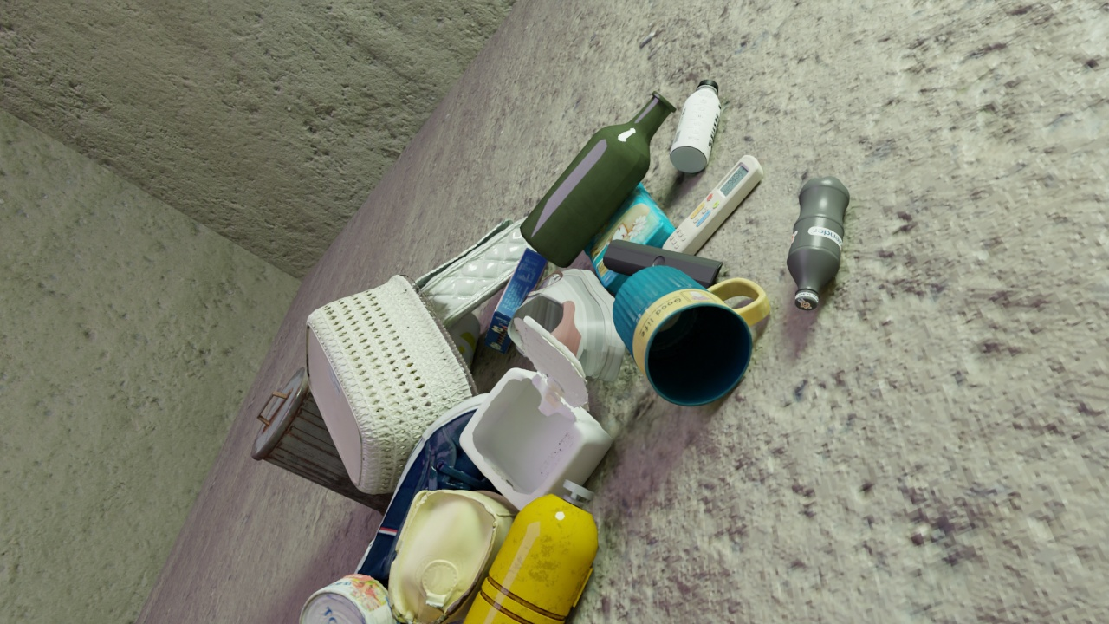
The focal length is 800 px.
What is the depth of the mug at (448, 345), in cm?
109.8
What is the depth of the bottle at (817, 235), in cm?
57.7
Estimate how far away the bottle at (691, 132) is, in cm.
85.5
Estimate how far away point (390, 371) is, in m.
0.83
